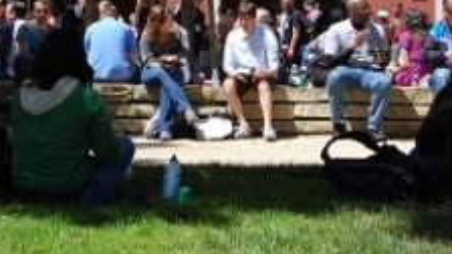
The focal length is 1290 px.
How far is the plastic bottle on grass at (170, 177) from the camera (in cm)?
762.1
